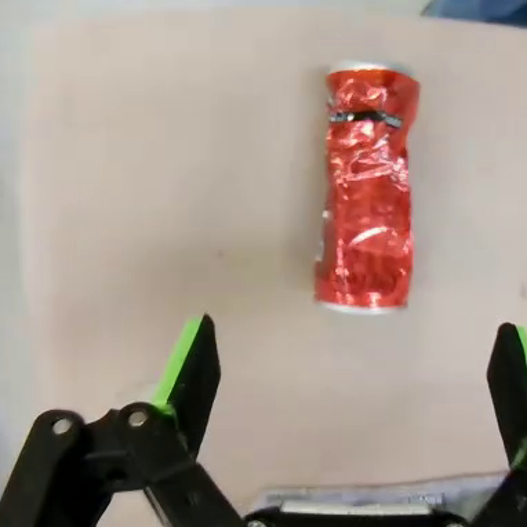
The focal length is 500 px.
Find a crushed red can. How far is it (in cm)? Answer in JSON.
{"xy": [364, 261], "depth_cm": 24.8}
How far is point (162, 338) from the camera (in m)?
0.289
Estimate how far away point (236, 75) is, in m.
0.289
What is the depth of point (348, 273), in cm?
24.8
